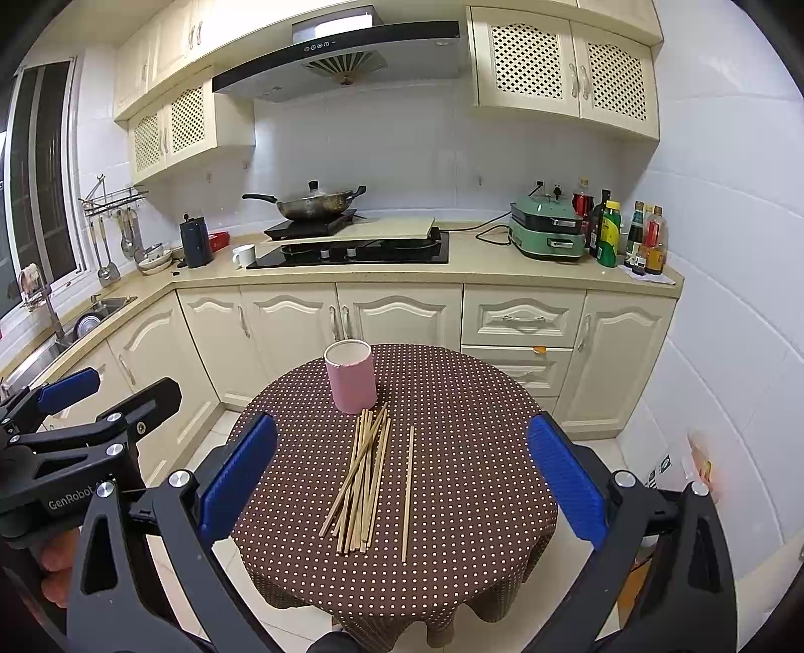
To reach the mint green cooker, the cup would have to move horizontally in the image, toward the right.
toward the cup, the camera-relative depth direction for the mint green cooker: closer
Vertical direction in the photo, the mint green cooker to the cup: down.
